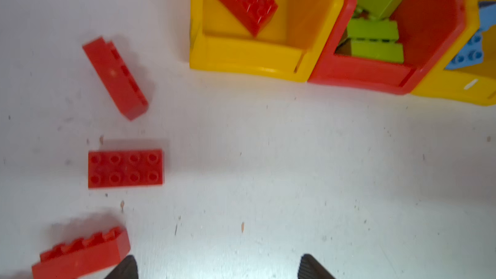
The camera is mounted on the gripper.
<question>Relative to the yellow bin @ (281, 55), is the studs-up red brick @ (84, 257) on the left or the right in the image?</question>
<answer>Left.</answer>
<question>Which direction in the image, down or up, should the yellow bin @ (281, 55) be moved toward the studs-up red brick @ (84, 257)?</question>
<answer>Down.</answer>
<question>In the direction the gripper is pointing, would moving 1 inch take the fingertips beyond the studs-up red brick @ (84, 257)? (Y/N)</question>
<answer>N.</answer>
